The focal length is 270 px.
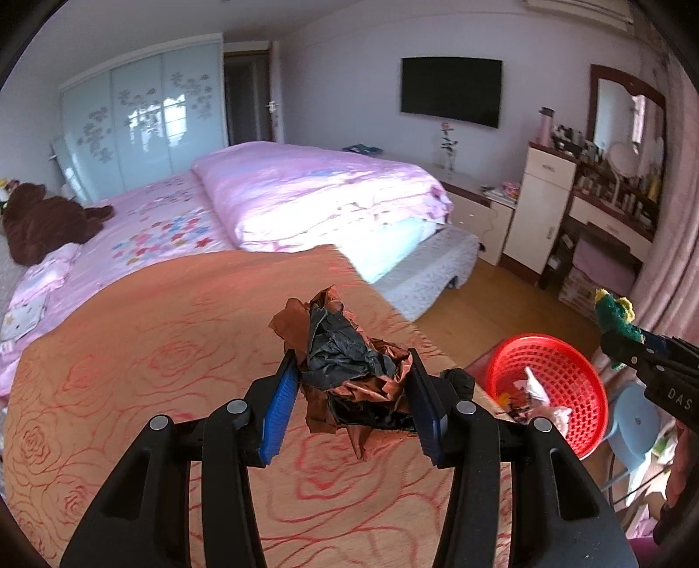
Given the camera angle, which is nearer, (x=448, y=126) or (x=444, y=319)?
(x=444, y=319)

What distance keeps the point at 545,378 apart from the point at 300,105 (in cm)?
399.4

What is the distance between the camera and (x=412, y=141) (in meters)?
2.059

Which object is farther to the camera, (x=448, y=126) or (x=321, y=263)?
(x=448, y=126)

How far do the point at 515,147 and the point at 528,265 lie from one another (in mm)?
824

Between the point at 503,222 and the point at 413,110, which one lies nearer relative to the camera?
the point at 503,222

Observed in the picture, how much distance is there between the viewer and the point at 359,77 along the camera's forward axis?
6.952ft

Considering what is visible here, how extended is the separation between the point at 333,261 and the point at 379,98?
97.61 inches

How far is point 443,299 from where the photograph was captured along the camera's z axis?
1241mm

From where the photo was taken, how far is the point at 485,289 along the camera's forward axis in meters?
1.312

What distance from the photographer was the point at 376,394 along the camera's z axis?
0.092 m

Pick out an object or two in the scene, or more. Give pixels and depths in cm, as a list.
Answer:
- pink bed [306, 197]: 71.3 cm
- crumpled brown-and-black wrapper [350, 367]: 9.5 cm
- orange rose-patterned cover [153, 372]: 21.7 cm

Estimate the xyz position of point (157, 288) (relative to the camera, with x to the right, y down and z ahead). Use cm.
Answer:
(-29.4, -0.5, 33.7)

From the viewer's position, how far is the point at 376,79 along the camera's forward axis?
6.508 ft

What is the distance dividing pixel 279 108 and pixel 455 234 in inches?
147.08

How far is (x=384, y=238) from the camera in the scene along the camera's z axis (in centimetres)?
88.1

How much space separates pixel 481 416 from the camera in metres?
0.068

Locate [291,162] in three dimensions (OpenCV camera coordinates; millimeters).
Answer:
(-246, -548, 1036)
